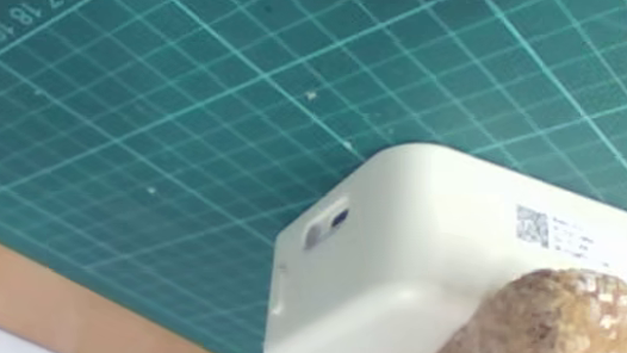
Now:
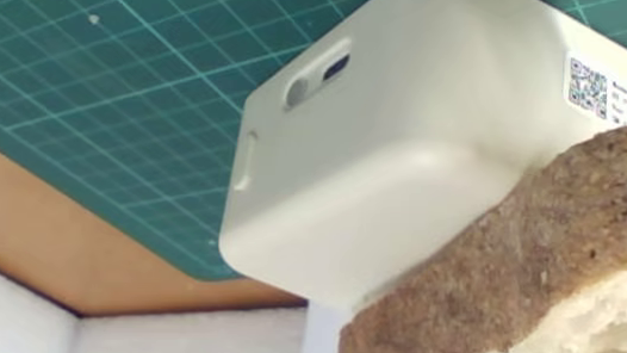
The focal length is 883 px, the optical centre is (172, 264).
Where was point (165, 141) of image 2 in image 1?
[215, 270]
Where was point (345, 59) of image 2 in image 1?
[345, 211]
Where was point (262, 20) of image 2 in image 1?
[281, 184]
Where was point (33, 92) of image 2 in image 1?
[107, 242]
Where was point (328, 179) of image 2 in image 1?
[338, 308]
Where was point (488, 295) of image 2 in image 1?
out of view
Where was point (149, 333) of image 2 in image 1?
out of view
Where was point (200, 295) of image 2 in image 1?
out of view
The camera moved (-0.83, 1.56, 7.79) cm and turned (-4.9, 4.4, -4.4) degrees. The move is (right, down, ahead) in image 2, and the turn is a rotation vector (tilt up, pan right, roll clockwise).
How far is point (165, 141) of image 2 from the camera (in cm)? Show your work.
Match in image 1: (215, 270)
Lens distortion: small
Corrected for the turn = (215, 270) rotated by (4.9, -4.4, 4.4) degrees = (150, 195)
Parallax in y = 195 - 141 = 54 px
Pixels from centre = 195 - 264 = -69 px
Depth = (focal length * move down - pixels from centre * move ahead) / parallax = (883 * 1.56 - (-69) * 7.79) / 54 = (1377.48 - (-537.51)) / 54 = 1914.99 / 54 = 35.5 cm
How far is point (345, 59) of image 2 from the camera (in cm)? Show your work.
Match in image 1: (345, 211)
Lens distortion: small
Corrected for the turn = (345, 211) rotated by (4.9, -4.4, 4.4) degrees = (283, 147)
Parallax in y = 147 - 59 = 88 px
Pixels from centre = 147 - 264 = -117 px
Depth = (focal length * move down - pixels from centre * move ahead) / parallax = (883 * 1.56 - (-117) * 7.79) / 88 = (1377.48 - (-911.43)) / 88 = 2288.91 / 88 = 26.0 cm
